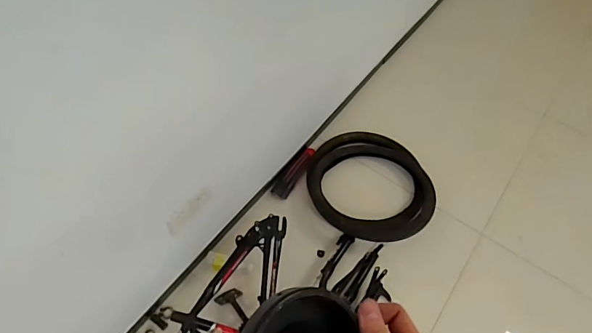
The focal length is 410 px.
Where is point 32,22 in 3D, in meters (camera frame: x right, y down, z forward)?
(-0.681, -0.370, 1.078)

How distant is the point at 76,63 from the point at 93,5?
170 millimetres

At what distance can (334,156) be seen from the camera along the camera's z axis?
175.4 cm

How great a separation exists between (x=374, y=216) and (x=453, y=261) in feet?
1.110

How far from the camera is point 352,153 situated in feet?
5.811

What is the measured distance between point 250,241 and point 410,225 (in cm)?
62.6

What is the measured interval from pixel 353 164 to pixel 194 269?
0.745m

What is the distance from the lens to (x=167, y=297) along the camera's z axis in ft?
4.632

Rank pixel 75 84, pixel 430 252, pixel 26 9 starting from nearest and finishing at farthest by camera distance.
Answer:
pixel 26 9 < pixel 75 84 < pixel 430 252

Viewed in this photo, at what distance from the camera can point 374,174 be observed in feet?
5.538

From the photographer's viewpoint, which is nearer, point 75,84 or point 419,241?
point 75,84

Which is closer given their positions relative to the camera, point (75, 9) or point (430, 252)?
point (75, 9)

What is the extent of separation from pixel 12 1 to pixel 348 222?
1.227 metres

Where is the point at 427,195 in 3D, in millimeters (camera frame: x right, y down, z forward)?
(506, 112, 1596)

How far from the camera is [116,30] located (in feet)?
4.086

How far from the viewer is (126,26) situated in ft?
4.141

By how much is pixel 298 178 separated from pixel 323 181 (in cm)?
11.8

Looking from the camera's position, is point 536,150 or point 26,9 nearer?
point 26,9

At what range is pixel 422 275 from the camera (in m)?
1.574

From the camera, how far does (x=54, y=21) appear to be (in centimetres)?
111.8

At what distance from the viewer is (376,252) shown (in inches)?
59.22

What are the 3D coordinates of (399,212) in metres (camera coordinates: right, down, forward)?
(0.403, 0.181, 1.604)

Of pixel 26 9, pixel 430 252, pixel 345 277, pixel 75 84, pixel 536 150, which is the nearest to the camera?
pixel 26 9
